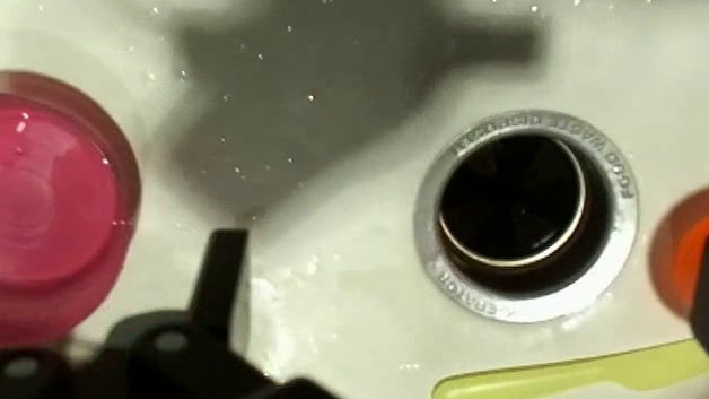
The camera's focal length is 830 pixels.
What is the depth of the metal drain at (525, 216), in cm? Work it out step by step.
Actual size ≈ 11.3 cm
Edge pixels: (414, 216), (637, 216)
Size in pixels = 637 − 414 = 223 px
Depth = focal length × actual size ÷ size in pixels = 830 × 11.3 ÷ 223 = 42.1 cm
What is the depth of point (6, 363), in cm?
10.6
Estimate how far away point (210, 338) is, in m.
0.12
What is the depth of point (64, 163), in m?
0.40
